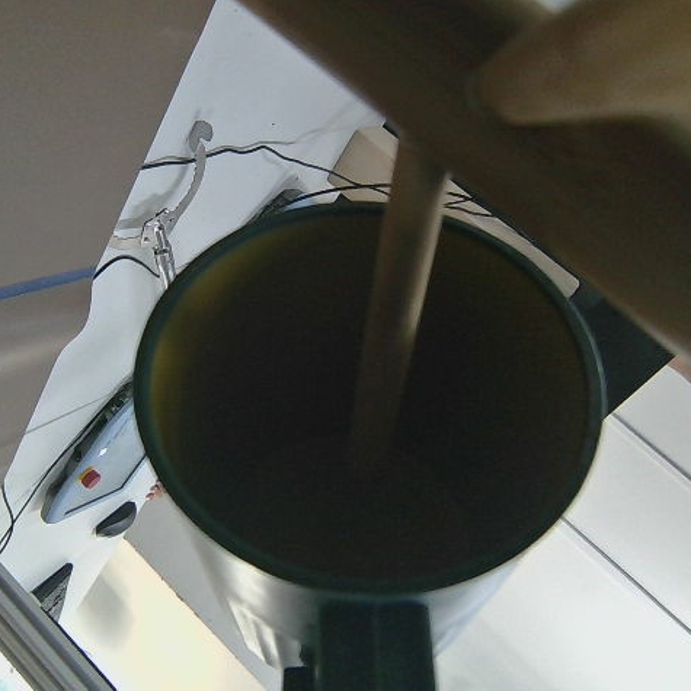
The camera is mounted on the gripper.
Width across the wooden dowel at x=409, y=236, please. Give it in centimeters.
1.0 centimeters wide.

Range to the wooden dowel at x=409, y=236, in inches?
I'd estimate 4.8 inches.

